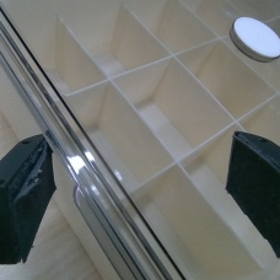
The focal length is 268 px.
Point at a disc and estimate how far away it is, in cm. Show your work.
Location: (257, 38)
Opposite edges: (232, 24), (279, 55)
Size in the image = √((279 − 232)² + (55 − 24)²) = 56 px
True size ≈ 4.9 cm
Depth = focal length × true size ÷ size in the image = 268 × 4.9 ÷ 56 = 23.4 cm
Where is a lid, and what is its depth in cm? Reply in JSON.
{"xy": [58, 138], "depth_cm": 9.8}
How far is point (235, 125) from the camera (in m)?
0.171
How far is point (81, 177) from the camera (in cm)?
9.2
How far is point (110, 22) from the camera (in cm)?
21.5
